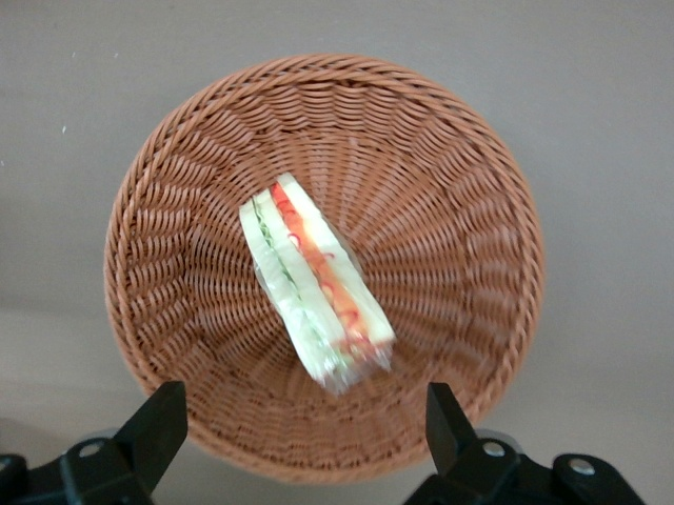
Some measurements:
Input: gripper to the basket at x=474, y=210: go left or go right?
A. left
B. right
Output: B. right
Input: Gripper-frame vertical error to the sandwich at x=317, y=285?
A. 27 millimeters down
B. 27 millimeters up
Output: B. 27 millimeters up
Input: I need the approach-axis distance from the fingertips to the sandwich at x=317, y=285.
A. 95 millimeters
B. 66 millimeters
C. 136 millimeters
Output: B. 66 millimeters
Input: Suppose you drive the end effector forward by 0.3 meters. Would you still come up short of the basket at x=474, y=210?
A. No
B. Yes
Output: A. No
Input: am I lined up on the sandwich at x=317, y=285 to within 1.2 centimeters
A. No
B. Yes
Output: A. No
